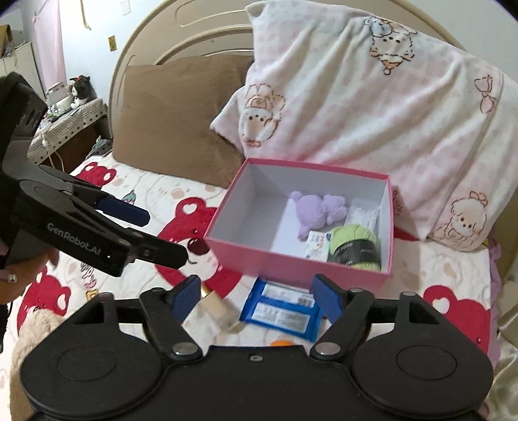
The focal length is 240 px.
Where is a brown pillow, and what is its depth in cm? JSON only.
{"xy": [171, 103], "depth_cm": 56.2}
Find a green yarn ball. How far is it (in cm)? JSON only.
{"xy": [353, 231], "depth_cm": 36.5}
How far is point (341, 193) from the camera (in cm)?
45.9
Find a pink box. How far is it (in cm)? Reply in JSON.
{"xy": [252, 230], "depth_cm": 49.3}
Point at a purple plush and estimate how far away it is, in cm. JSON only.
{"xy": [315, 212], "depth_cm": 45.0}
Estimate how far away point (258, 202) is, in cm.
53.7
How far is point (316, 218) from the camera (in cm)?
44.6
